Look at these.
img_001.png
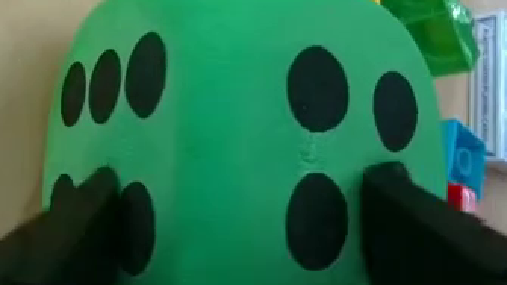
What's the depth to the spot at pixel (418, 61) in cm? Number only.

11.0

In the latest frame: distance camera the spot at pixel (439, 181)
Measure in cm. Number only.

11.1

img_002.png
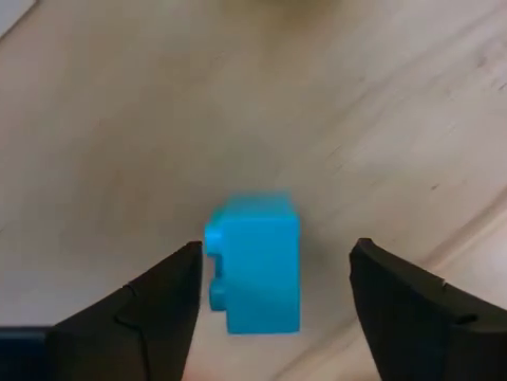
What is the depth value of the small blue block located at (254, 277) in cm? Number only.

8.8

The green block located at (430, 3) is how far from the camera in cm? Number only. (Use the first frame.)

21.6

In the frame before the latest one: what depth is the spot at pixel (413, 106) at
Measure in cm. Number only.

10.7

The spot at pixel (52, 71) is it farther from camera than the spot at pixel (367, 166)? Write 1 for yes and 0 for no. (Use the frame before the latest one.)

1

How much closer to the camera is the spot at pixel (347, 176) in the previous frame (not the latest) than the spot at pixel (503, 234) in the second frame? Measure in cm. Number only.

2.4

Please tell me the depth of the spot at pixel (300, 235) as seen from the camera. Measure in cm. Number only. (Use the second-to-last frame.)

8.6

